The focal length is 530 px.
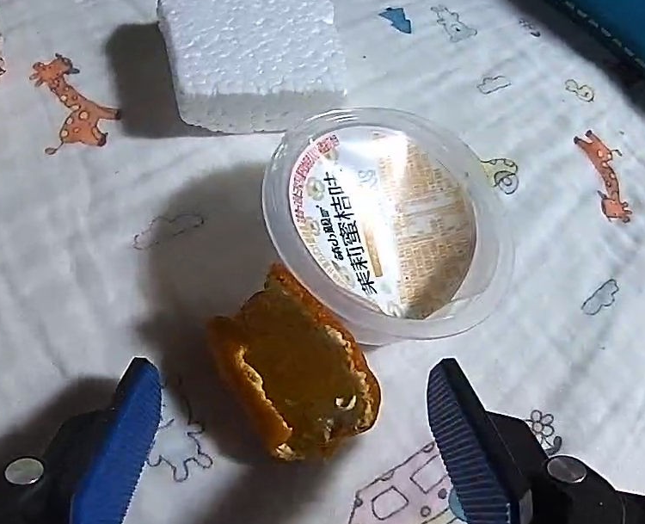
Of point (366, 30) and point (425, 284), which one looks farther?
point (366, 30)

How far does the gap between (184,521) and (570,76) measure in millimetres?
259

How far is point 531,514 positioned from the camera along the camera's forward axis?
71 mm

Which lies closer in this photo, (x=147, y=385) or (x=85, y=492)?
(x=85, y=492)

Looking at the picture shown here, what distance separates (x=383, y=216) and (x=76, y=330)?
0.294 feet

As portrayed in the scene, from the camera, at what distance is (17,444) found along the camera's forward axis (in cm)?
11.4

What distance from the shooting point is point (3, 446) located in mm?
112

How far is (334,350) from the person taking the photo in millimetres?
111

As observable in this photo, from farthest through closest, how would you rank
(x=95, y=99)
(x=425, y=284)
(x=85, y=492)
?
(x=95, y=99) > (x=425, y=284) > (x=85, y=492)

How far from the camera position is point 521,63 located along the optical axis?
0.235m

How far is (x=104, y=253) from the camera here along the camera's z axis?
14.4 cm

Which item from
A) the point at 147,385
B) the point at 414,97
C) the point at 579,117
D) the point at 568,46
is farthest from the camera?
the point at 568,46

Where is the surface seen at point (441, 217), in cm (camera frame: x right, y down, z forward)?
(3.4, -1.2, 14.6)

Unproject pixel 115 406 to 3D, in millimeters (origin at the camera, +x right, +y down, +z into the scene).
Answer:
(-39, 28, 93)

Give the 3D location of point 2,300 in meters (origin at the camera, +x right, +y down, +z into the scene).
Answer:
(-0.090, 0.012, 0.129)

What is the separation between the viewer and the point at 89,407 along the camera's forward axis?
0.406 ft

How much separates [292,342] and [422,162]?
67 millimetres

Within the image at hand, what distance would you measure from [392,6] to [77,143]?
0.160 meters

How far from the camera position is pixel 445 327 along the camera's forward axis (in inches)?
4.75

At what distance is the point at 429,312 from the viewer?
135 mm

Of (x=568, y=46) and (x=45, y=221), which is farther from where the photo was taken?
(x=568, y=46)

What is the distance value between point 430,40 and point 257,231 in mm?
133

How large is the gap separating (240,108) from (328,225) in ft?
0.182
